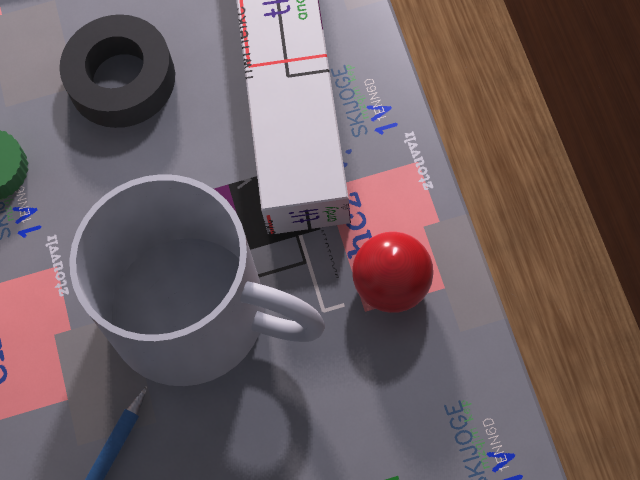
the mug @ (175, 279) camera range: 24 in.
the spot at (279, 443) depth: 23 in.
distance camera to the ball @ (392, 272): 22 in.
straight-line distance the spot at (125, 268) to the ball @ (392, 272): 6 in.
